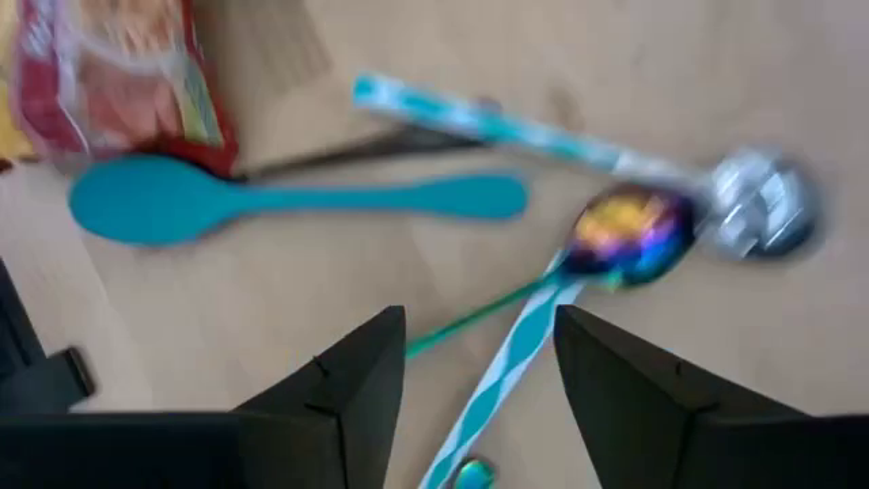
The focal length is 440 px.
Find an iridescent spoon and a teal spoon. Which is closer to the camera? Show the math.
Iridescent spoon: at (632, 231), depth ~ 15.2 cm
Teal spoon: at (273, 204), depth ~ 17.6 cm
Depths: 15.2 < 17.6
Answer: iridescent spoon
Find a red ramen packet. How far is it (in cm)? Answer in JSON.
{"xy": [124, 74], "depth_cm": 15.7}
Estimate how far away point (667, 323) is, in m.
0.158
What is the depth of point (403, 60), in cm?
17.1
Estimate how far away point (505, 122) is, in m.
0.162
